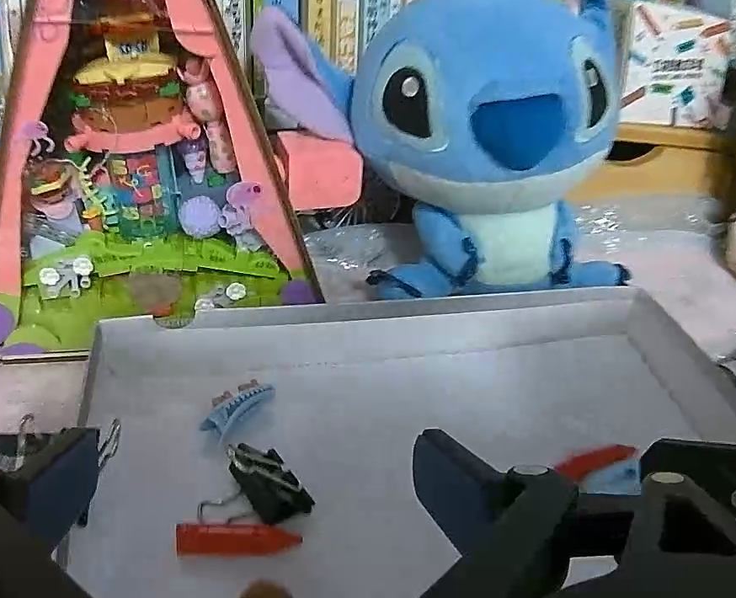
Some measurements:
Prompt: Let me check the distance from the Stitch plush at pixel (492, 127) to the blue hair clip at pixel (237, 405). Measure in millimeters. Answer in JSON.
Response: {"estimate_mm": 169}

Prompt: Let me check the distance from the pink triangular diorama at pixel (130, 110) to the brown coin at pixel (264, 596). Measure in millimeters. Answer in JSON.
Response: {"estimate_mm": 208}

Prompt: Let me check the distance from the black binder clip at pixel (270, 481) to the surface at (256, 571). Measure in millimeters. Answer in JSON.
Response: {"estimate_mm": 36}

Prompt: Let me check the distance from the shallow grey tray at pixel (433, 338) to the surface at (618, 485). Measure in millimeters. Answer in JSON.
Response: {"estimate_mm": 118}

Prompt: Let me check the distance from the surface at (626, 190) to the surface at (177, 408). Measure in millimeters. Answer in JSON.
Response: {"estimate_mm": 374}

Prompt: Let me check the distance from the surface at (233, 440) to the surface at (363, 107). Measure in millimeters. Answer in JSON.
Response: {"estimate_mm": 173}

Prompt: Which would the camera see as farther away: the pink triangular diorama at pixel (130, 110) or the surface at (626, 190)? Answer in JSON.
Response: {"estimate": "surface at (626, 190)"}

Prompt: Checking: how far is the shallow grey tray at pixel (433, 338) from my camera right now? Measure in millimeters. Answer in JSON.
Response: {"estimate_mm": 314}

